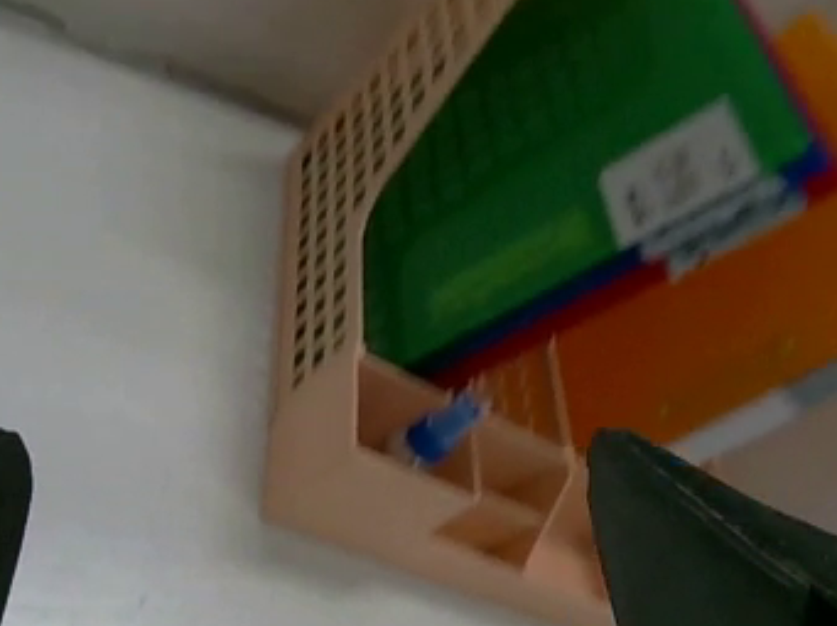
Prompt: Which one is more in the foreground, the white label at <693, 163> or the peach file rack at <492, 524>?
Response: The white label.

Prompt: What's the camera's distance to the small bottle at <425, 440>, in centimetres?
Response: 50.4 cm.

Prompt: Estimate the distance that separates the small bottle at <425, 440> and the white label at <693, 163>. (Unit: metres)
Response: 0.191 m.

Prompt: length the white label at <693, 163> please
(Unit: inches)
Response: 2.8 in.

